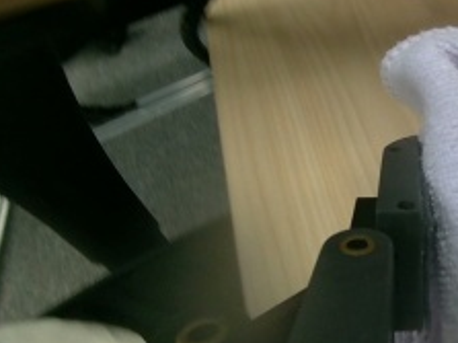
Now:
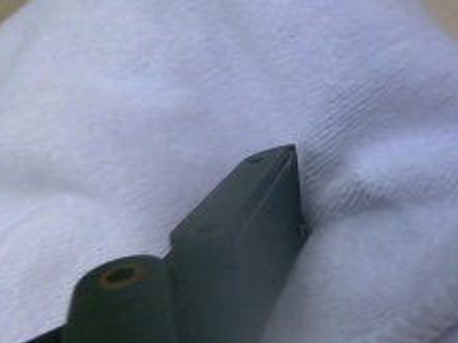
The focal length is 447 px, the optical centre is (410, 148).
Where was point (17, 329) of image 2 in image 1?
out of view
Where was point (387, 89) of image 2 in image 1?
out of view
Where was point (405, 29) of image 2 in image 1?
out of view
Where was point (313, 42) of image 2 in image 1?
out of view
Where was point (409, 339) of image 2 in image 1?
out of view
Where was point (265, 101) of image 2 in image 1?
out of view
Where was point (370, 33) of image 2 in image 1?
out of view
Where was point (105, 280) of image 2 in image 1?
on the gripper
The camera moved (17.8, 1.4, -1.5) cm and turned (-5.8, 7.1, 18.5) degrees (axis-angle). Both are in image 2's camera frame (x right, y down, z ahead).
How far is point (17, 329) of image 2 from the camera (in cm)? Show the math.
Same point in image 1: out of view, so can't triangulate
Depth by eye ≈ 10.0 cm
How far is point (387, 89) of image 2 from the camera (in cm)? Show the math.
Same point in image 1: out of view, so can't triangulate
Depth by eye ≈ 10.0 cm
